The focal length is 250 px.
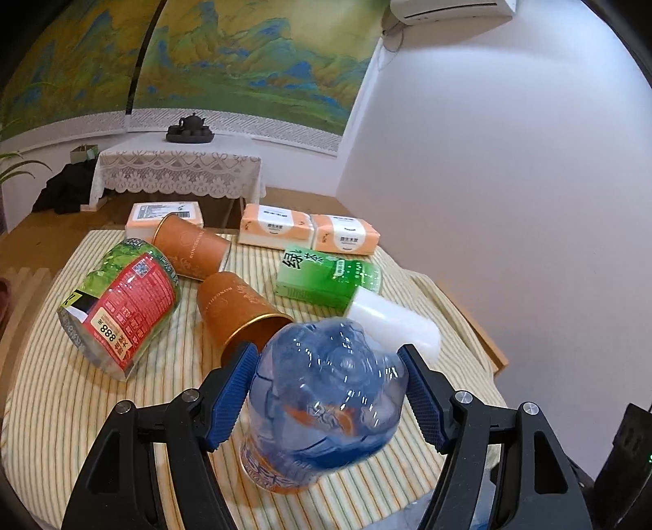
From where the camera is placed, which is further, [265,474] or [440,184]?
[440,184]

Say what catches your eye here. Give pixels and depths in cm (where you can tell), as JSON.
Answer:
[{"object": "blue cup", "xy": [326, 404], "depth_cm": 7.5}, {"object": "striped cloth", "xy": [61, 428]}]

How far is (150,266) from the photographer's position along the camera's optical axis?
0.16 meters

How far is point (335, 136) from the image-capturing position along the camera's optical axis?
1568 millimetres

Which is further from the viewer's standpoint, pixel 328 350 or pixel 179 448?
pixel 328 350

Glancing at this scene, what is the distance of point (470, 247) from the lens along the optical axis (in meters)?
0.87

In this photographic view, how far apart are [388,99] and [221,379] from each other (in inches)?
67.36

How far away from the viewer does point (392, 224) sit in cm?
130.5

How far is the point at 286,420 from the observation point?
7.8 cm

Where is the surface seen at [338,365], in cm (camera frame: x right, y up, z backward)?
(0.4, -3.2, -8.7)

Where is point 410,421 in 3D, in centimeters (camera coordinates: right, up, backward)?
(8.1, -14.1, -20.7)

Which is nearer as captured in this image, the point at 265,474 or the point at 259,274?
the point at 265,474

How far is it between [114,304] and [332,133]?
1759 millimetres

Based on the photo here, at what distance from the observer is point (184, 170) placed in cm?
78.2

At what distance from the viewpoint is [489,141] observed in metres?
0.73

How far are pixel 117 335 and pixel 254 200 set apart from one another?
89.6cm

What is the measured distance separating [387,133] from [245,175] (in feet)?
3.05

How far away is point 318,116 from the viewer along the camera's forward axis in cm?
143.5
